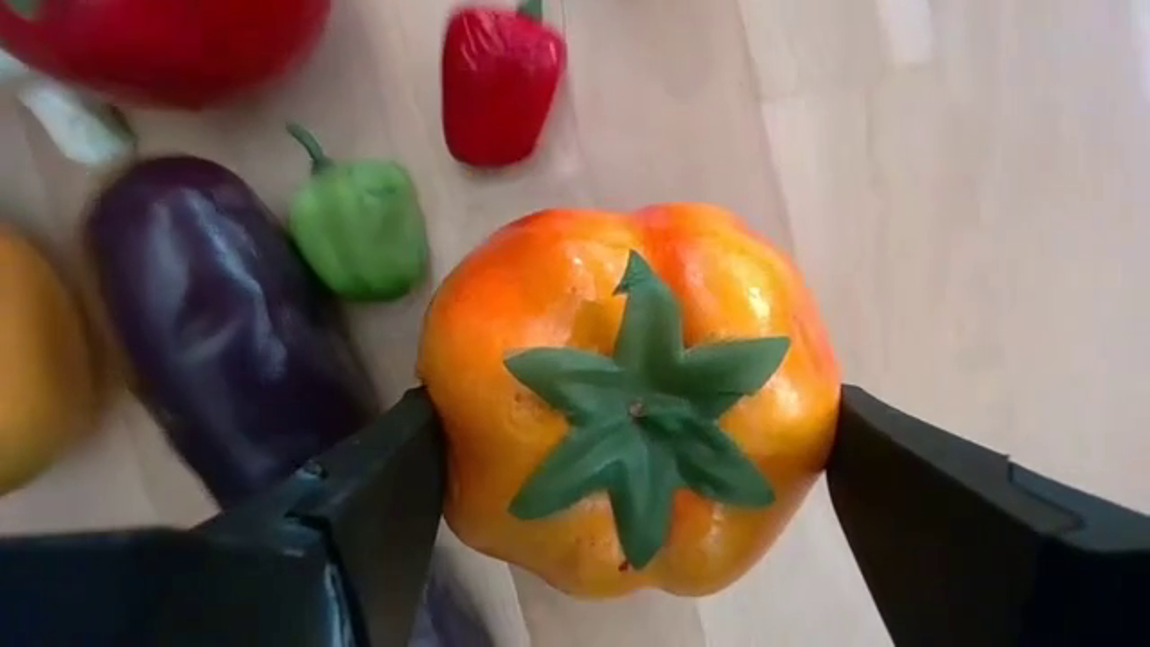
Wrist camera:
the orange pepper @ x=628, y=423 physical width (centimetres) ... 6.6
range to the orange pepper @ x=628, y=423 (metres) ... 0.090
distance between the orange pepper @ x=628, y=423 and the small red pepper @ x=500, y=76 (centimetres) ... 8.4
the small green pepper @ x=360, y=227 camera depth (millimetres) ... 133
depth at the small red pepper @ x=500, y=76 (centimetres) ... 12.9
